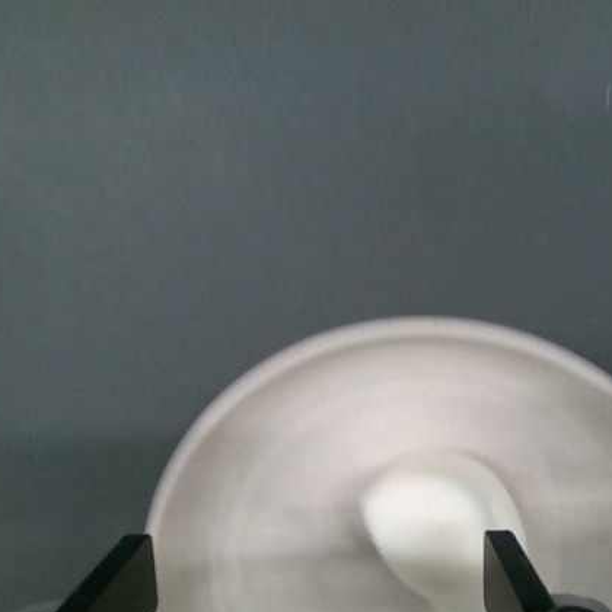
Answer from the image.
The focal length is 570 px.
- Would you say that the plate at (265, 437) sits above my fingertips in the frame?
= yes
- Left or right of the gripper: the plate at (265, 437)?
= left
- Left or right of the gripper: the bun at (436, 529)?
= right
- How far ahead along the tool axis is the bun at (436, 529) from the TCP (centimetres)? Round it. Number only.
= 5
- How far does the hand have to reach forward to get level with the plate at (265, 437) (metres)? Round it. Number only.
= 0.05
